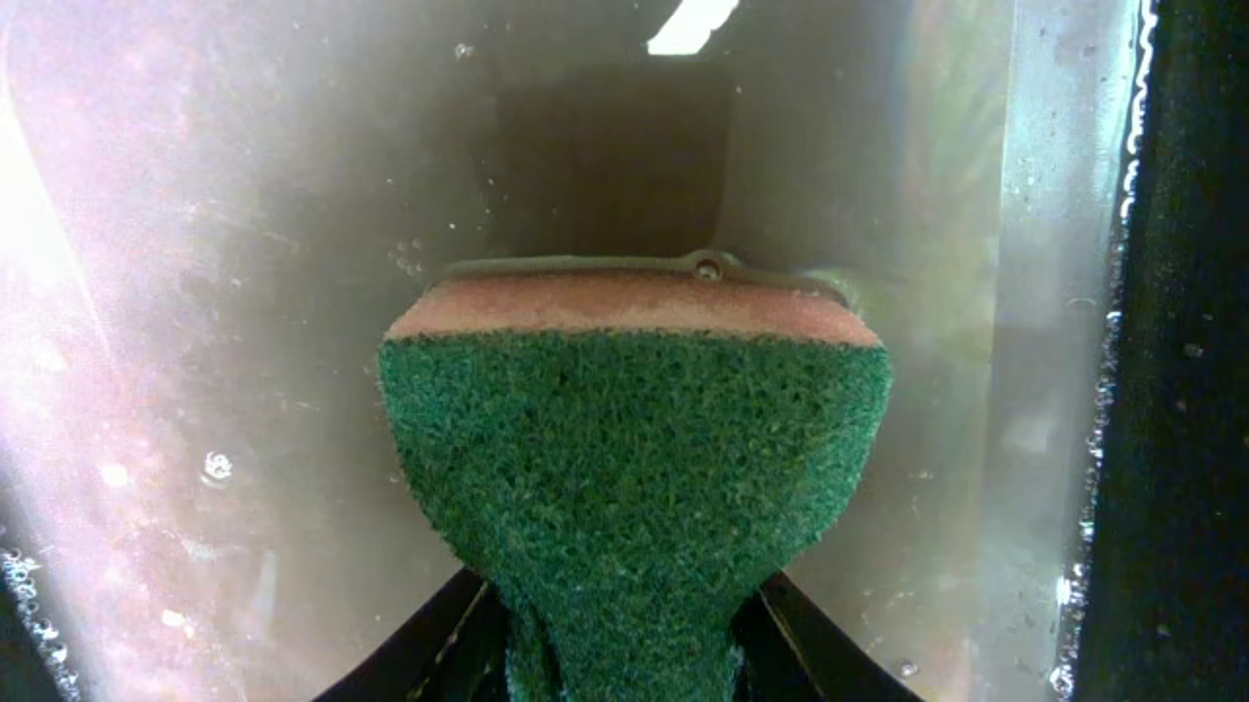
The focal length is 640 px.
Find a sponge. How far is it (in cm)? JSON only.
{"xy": [635, 410], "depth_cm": 6.7}
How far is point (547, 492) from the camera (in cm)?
7.0
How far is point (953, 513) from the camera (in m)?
0.103
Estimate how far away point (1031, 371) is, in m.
0.095
